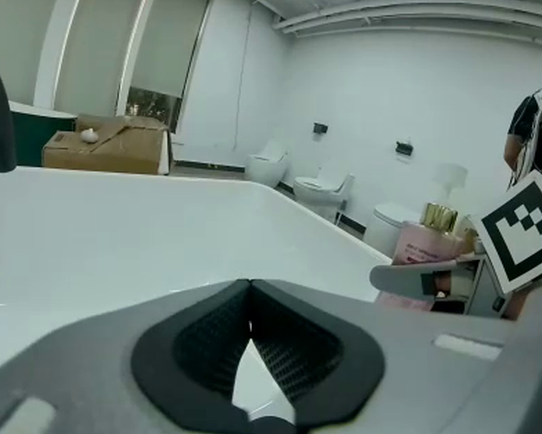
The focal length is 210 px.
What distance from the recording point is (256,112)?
3136 mm

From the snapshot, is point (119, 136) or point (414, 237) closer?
point (414, 237)

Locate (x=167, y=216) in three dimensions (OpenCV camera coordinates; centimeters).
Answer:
(-35.5, 0.6, 67.8)

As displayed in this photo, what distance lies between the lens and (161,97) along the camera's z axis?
2.265 m

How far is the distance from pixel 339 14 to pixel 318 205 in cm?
245.8

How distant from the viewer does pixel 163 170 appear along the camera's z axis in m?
1.305

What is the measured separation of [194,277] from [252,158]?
7.199 feet

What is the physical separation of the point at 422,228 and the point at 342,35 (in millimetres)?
3378

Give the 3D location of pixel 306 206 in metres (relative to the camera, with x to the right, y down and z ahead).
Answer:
(0.369, -0.104, 2.196)

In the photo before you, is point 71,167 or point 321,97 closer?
point 71,167

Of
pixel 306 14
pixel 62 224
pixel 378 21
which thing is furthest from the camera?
pixel 306 14

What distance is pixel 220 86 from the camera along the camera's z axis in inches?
102.11

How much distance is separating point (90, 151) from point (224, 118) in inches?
89.84

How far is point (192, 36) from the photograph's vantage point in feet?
6.764

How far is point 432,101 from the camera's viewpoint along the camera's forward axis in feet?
5.670

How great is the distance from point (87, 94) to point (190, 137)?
1.490 meters

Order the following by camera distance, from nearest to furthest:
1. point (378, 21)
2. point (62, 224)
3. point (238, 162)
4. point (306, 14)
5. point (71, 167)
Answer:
1. point (62, 224)
2. point (71, 167)
3. point (378, 21)
4. point (306, 14)
5. point (238, 162)

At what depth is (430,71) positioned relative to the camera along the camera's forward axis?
1.648m

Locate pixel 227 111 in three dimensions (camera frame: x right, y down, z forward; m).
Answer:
(-0.648, -1.596, 2.852)

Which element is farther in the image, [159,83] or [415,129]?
[159,83]

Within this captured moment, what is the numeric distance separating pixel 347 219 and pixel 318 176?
68.0 centimetres

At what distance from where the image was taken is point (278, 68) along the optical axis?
2.962 meters

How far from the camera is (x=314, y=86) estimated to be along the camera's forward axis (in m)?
2.709
